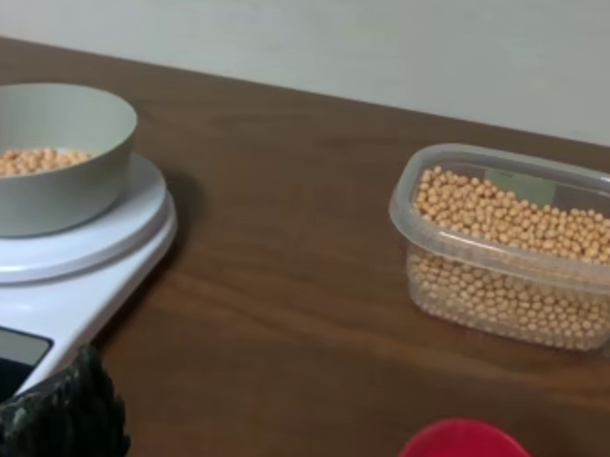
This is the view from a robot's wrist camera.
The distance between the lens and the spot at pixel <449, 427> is 24.9 cm.
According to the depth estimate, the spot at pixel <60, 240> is 34.3 cm from the camera.
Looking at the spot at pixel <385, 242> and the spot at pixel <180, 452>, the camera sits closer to the spot at pixel <180, 452>.
